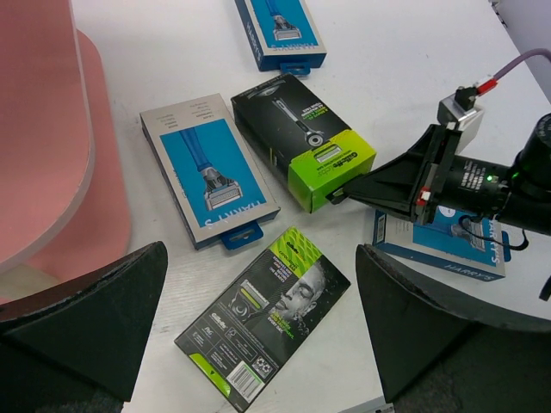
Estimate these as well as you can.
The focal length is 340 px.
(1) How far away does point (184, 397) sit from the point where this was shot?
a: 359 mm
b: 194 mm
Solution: a
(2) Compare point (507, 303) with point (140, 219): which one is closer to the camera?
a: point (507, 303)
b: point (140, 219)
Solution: b
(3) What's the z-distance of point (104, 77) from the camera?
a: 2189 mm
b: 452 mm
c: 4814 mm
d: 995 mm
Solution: b
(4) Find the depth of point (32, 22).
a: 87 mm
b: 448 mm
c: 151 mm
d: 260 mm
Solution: d
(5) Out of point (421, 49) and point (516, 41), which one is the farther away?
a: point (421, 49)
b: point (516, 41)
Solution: b
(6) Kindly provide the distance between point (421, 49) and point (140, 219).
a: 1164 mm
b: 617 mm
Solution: b
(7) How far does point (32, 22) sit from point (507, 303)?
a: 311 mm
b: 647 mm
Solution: b
